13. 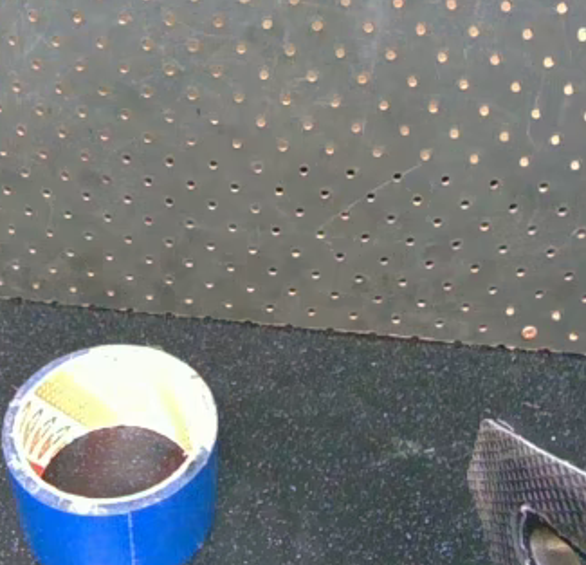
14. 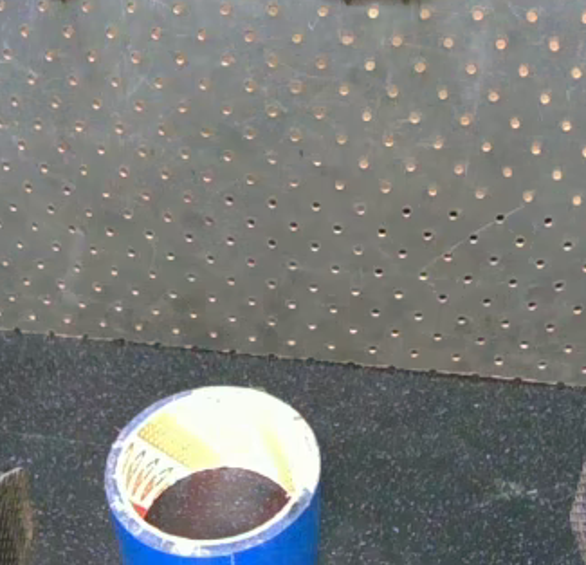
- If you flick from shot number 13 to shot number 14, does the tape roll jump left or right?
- right
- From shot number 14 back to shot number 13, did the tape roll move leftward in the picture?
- yes
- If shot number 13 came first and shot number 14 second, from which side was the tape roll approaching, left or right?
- left
